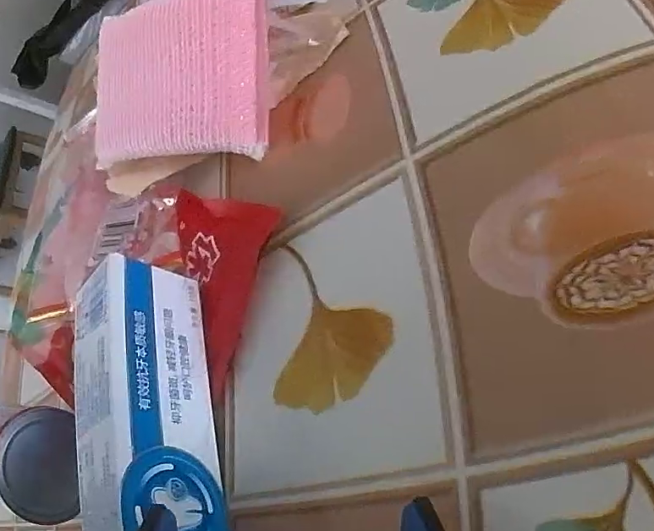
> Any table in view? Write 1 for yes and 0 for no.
1
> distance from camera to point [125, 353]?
6.7 in
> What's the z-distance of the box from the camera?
6.7 in
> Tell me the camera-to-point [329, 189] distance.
7.6 in
